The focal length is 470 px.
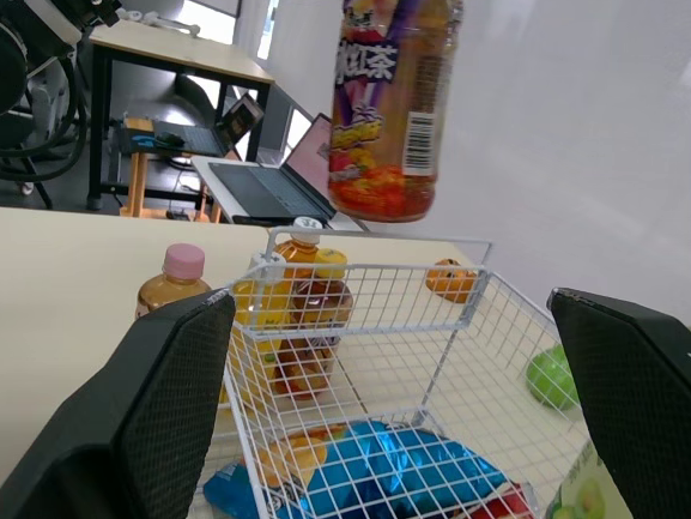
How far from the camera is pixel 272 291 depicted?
1.267 ft

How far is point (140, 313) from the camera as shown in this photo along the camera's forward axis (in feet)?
1.245

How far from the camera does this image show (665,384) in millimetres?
65

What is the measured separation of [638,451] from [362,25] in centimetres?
19.3

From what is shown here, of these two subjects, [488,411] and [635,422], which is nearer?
[635,422]

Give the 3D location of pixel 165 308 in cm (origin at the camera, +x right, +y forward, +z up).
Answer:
(-3.1, 8.1, -0.9)

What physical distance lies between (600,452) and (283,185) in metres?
1.300

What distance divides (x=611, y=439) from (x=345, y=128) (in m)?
0.177

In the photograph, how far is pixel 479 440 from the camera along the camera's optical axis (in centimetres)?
47.3

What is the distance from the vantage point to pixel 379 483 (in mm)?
300

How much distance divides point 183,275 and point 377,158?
21.4cm

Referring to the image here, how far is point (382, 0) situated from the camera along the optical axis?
0.654 ft

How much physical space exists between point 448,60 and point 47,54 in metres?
0.256

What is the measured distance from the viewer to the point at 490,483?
12.73 inches

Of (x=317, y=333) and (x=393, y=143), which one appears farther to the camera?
(x=317, y=333)

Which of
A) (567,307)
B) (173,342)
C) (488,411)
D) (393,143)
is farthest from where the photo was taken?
(488,411)

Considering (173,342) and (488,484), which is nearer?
(173,342)

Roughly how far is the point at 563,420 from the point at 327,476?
0.373m

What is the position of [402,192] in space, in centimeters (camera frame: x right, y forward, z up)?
(2.8, 22.6, 3.2)

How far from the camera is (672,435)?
0.209ft

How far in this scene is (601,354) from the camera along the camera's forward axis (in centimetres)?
8.2

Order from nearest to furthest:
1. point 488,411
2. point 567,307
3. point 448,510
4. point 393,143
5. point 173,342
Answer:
point 173,342 → point 567,307 → point 393,143 → point 448,510 → point 488,411

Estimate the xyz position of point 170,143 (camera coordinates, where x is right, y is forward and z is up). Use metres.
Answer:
(-0.616, 1.666, 0.408)
